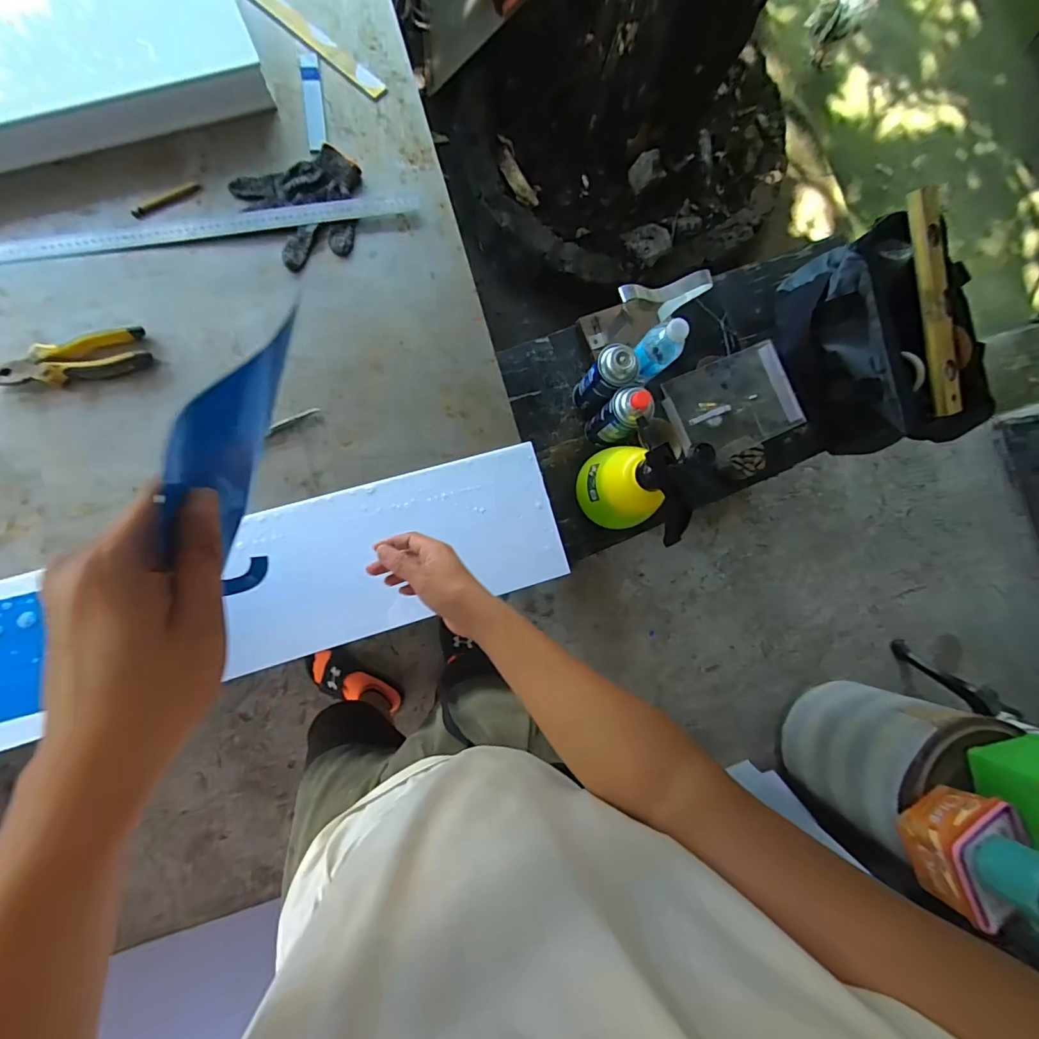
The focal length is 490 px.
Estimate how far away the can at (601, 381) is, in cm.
82.9
